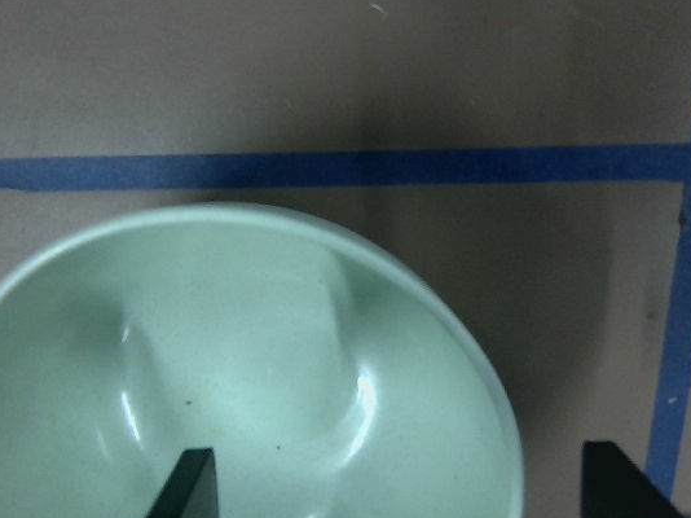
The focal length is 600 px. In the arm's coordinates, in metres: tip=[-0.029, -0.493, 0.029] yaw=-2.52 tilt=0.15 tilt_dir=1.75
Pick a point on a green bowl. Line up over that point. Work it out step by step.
Green bowl: pixel (251, 332)
Going straight down, the gripper lands at: (394, 424)
Error right in the image ~ -0.044 m
Error up in the image ~ 0.025 m
Image right, in the arm's axes = (cos(yaw), sin(yaw)) = (cos(-2.52), sin(-2.52)) = (-0.813, -0.582)
Image up, in the arm's axes = (-sin(yaw), cos(yaw)) = (0.582, -0.813)
Move = error right * image right + error up * image up = -0.044 * (-0.813, -0.582) + 0.025 * (0.582, -0.813) = (0.050, 0.005) m
Goal = tip + move = (-0.029, -0.493) + (0.050, 0.005) = (0.021, -0.488) m
Length of the move = sqrt(0.050**2 + 0.005**2) = 0.050 m
Lined up to begin with (within 0.02 m)? 0.050 >= 0.02, so no
